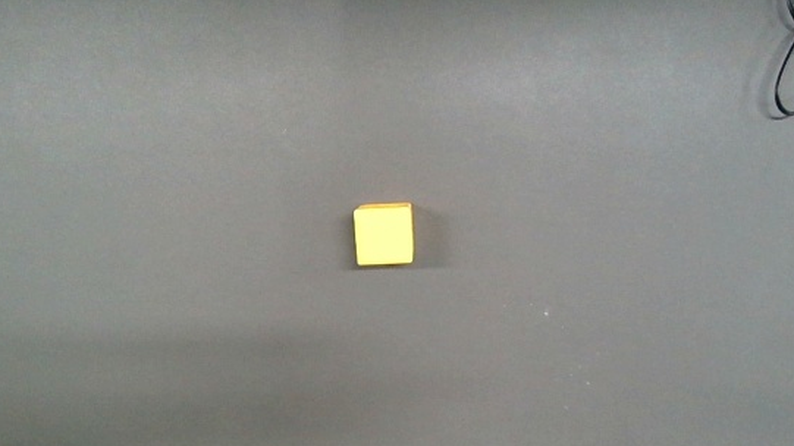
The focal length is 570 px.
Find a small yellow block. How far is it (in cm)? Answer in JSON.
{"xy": [382, 225], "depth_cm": 50.7}
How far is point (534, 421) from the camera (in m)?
0.595
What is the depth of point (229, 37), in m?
0.522
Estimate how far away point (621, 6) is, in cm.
50.0
